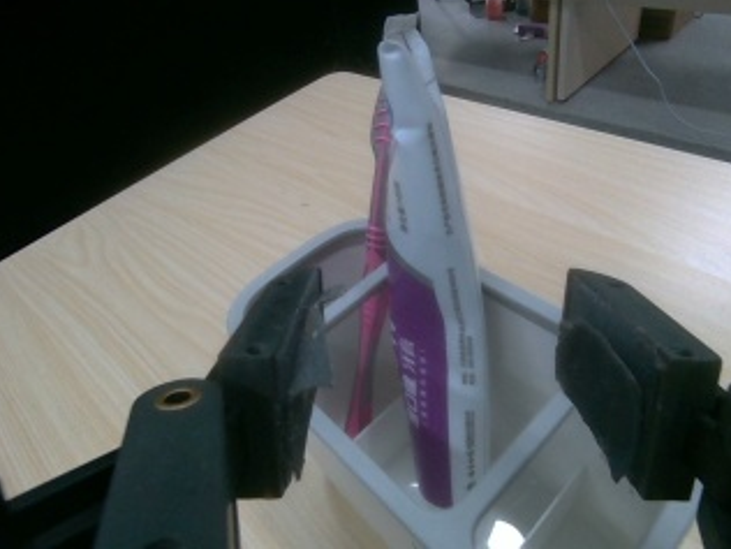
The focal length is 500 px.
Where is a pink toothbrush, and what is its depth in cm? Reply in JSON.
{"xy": [366, 353], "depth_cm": 20.0}
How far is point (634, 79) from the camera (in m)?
1.718
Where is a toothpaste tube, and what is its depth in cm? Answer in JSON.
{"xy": [433, 276], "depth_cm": 15.6}
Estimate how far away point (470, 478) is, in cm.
18.0
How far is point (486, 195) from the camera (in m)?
0.388
